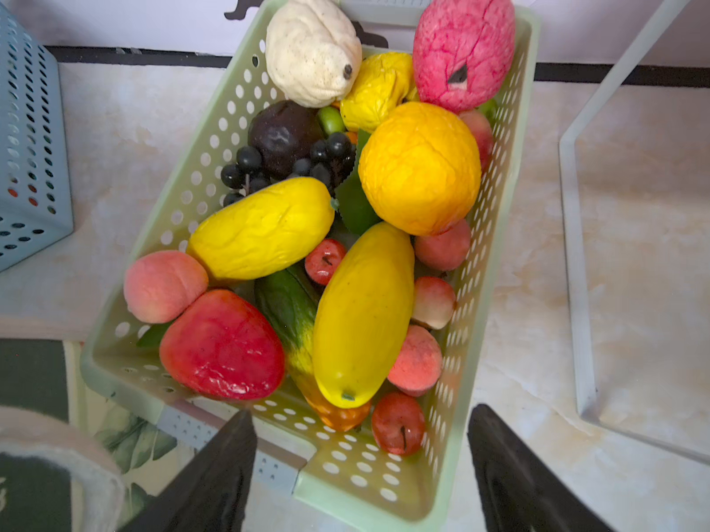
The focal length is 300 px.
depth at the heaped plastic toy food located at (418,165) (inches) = 6.2
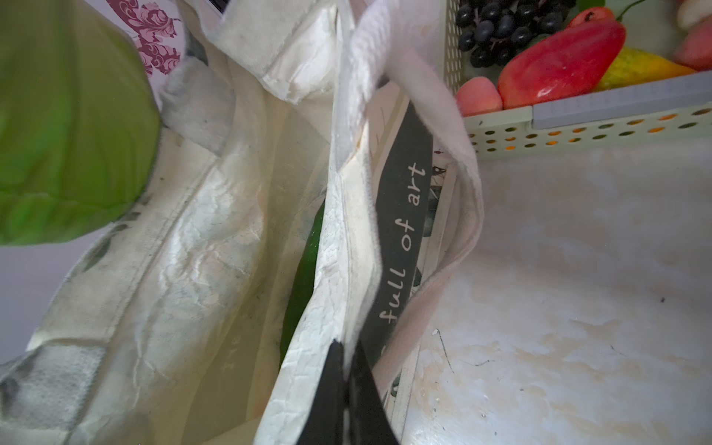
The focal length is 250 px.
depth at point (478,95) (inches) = 8.1
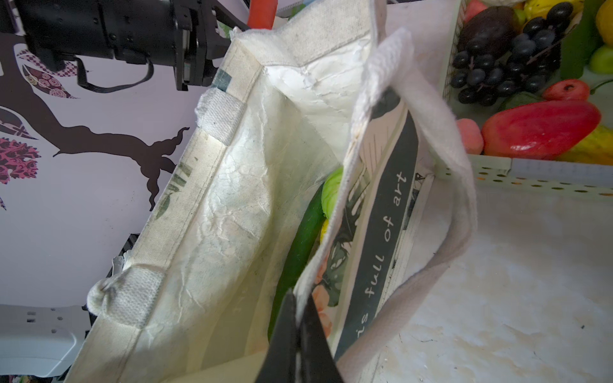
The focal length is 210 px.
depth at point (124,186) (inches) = 22.4
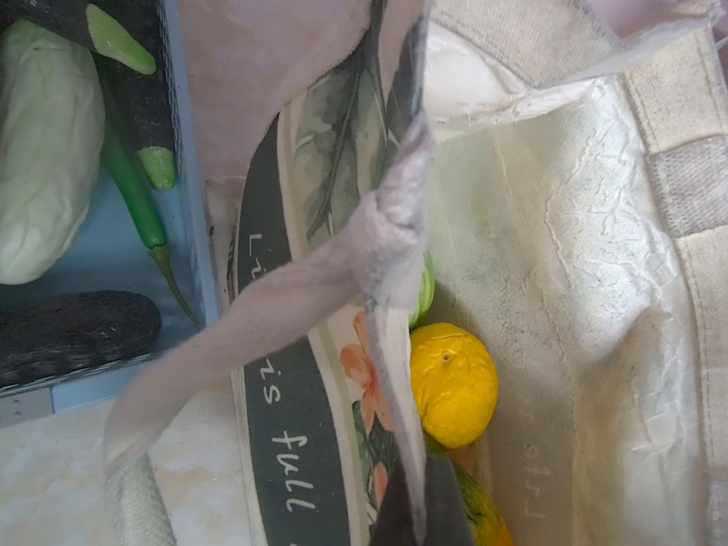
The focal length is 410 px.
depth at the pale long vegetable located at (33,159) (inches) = 9.0
